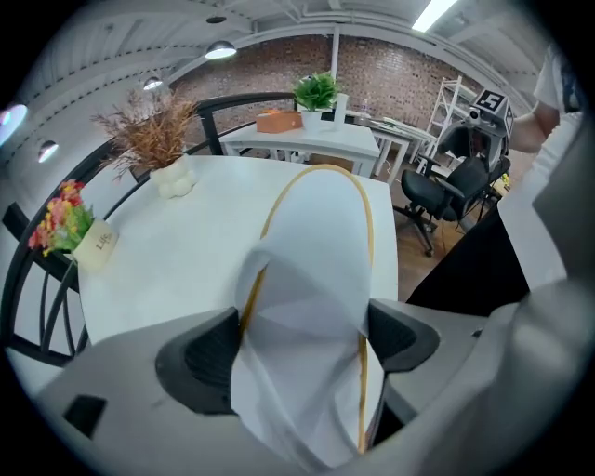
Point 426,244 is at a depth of 115.1 cm.
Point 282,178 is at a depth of 31.4 cm.
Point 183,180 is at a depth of 27.6 cm.
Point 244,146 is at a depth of 67.3 cm.
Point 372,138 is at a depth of 63.0 cm.
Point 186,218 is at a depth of 23.3 cm.
